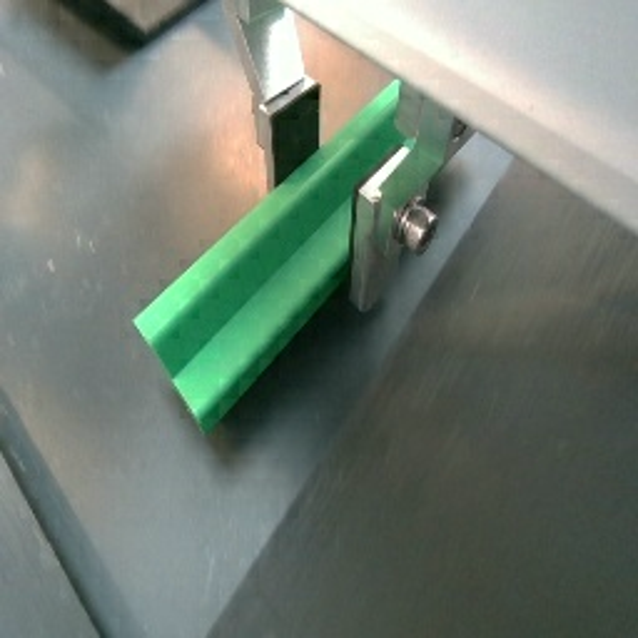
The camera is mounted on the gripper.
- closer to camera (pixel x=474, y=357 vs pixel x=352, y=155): pixel x=474, y=357
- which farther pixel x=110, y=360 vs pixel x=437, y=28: pixel x=110, y=360
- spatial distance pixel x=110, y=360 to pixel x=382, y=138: 12 centimetres
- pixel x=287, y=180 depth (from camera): 14 centimetres
